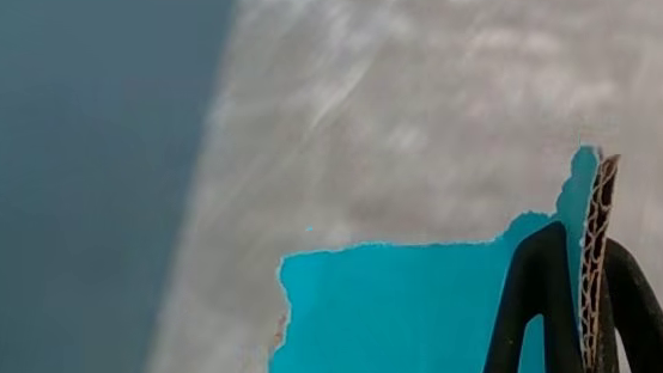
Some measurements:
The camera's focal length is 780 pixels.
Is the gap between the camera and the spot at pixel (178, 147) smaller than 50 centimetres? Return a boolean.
True
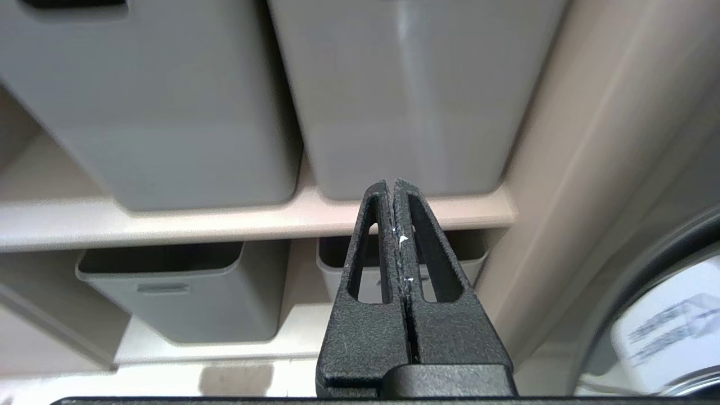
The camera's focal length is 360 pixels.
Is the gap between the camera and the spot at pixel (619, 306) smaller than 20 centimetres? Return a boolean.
False
